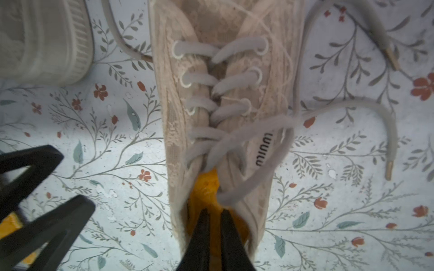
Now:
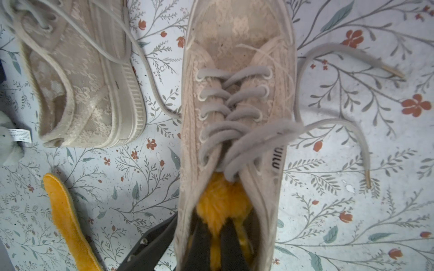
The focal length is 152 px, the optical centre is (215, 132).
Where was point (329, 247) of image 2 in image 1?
[296, 232]
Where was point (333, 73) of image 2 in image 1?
[349, 29]
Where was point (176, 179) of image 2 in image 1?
[132, 142]
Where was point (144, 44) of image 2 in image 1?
out of view
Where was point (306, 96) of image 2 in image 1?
[310, 55]
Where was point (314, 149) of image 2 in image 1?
[305, 125]
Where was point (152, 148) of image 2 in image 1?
[102, 98]
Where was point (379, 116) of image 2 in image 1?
[385, 94]
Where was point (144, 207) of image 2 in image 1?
[89, 174]
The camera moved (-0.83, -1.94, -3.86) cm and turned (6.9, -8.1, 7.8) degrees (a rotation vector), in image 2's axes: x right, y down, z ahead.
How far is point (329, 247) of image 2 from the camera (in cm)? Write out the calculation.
Match in image 1: (296, 232)
Lens distortion: small, but non-square pixels can throw off triangulation
Estimated depth: about 17.6 cm
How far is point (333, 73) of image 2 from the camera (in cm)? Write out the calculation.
Match in image 1: (349, 29)
Lens distortion: small, but non-square pixels can throw off triangulation
Estimated depth: about 14.3 cm
